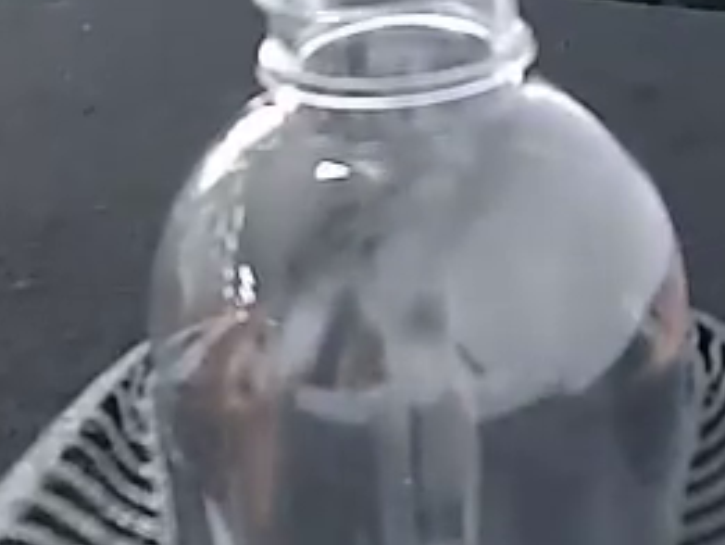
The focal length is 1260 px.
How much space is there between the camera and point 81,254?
35.4 cm

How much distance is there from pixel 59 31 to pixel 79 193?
3.78 inches

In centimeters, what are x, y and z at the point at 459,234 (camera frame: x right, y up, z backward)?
(0.9, 0.3, -11.9)

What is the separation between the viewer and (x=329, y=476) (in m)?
0.12

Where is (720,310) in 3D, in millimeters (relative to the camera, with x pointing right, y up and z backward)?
(89, -10, -310)

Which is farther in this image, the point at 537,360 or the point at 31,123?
the point at 31,123

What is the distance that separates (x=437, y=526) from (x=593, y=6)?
1.062 feet

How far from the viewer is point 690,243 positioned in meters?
0.33

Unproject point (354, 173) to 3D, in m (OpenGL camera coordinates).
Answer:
(-0.001, 0.009, -0.120)

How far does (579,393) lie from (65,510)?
52 mm

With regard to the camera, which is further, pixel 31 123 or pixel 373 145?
pixel 31 123

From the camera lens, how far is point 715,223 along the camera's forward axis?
33.3 cm

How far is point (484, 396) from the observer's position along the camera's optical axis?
12.0 cm

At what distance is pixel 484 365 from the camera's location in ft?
0.39

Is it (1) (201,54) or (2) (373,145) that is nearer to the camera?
(2) (373,145)

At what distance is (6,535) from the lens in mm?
127

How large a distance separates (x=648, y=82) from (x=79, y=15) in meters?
0.20

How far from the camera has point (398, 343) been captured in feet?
0.39

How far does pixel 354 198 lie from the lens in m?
0.12
